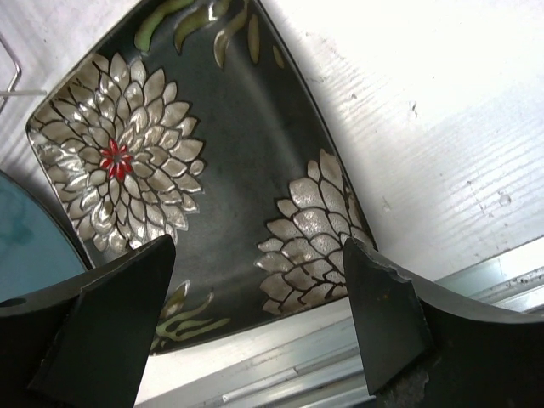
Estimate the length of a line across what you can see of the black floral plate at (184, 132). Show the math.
Real span ≈ 19.5 cm
Edges: (120, 22), (273, 319)
Span in the image = √((273 - 120)² + (319 - 22)²) = 334 px
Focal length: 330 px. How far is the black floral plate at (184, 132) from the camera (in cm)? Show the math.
Depth = focal length × real span / span in the image = 330 × 19.5 / 334 = 19.3 cm
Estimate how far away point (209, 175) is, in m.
0.208
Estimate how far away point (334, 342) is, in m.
0.211
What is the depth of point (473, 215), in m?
0.167
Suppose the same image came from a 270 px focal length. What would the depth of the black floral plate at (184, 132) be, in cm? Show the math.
Depth = focal length × real span / span in the image = 270 × 19.5 / 334 = 15.8 cm
